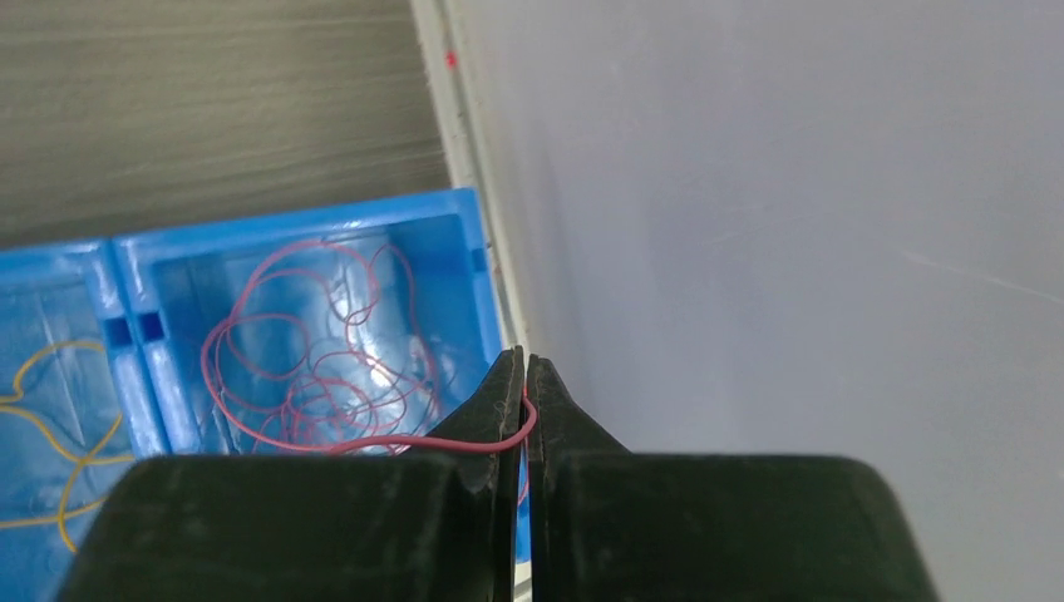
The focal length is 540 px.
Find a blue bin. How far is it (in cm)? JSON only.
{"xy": [297, 350], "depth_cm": 33.3}
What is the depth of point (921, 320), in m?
0.182
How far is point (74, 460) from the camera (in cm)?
28.7
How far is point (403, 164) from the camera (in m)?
0.362
